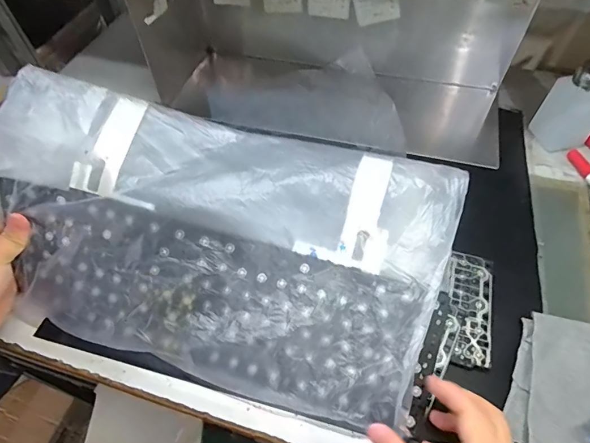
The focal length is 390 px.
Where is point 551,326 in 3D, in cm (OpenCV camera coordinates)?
(24.3, 10.0, 37.1)

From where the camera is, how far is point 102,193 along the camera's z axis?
359mm

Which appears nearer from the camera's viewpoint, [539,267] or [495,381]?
[495,381]

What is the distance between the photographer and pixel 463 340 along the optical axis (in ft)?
1.202

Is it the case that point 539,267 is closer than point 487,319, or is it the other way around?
point 487,319

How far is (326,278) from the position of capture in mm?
355

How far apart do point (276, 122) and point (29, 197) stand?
31.4cm

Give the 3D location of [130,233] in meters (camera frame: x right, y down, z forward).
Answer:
(-0.152, 0.011, 0.360)

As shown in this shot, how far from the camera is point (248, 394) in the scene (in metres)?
0.344

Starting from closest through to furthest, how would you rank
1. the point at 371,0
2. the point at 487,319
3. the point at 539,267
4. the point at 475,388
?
the point at 475,388 < the point at 487,319 < the point at 539,267 < the point at 371,0

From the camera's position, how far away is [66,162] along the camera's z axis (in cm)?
36.7

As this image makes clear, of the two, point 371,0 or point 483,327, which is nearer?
point 483,327

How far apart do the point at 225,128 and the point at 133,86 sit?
0.304 metres

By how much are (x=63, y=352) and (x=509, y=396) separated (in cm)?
41.4

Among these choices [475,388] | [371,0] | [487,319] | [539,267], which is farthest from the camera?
[371,0]

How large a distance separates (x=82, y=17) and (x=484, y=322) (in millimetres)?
855

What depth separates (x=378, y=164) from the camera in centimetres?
38.1

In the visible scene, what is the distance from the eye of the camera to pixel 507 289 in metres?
0.403

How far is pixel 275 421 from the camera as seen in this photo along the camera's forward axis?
32.8cm

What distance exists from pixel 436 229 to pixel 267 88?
1.299ft

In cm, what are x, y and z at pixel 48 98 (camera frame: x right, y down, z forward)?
(-23.5, -11.6, 37.8)

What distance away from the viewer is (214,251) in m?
0.355

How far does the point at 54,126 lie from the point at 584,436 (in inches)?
21.21
